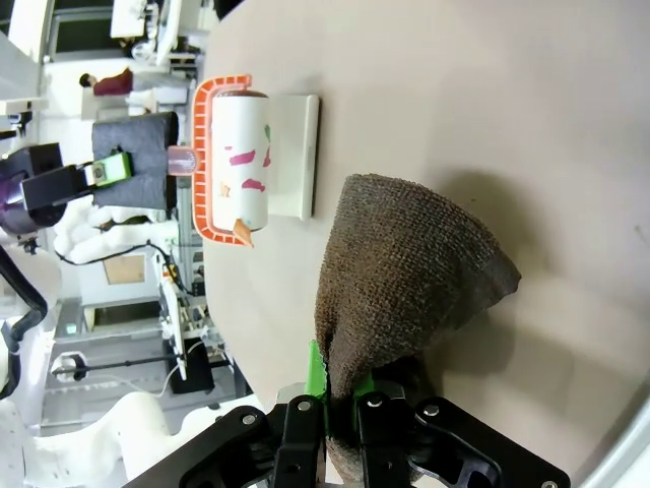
Tell me how far into the scene the surface at 233,137 sits, measured from the camera. [cm] Digits only. Answer: 26.5
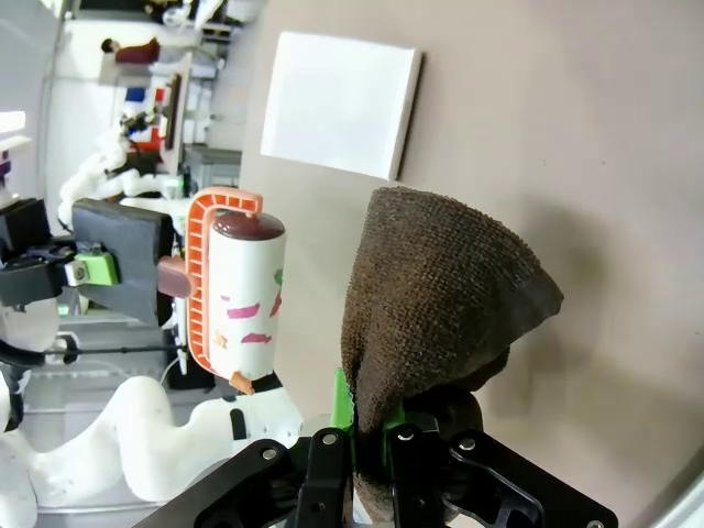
Tell me how far into the scene the surface at 75,323 sits, measured from the camera. [cm] Digits only. Answer: 425.3
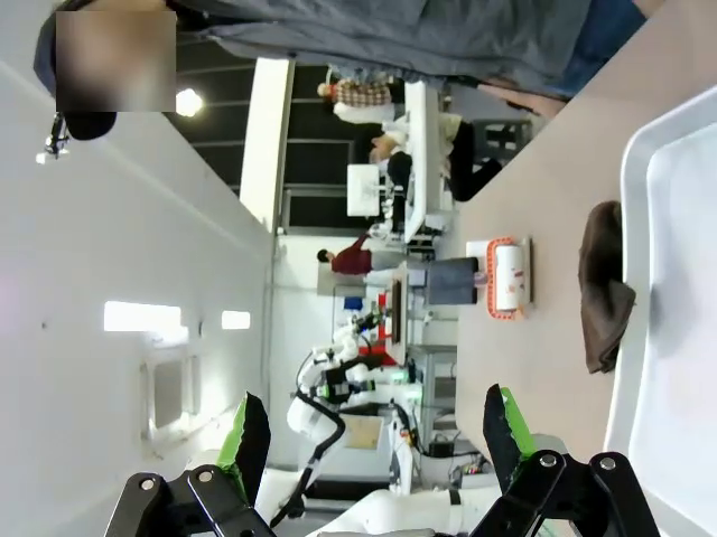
Tell me how far into the scene the surface at 608,195 sits, measured from the camera. [cm] Digits only. Answer: 40.4
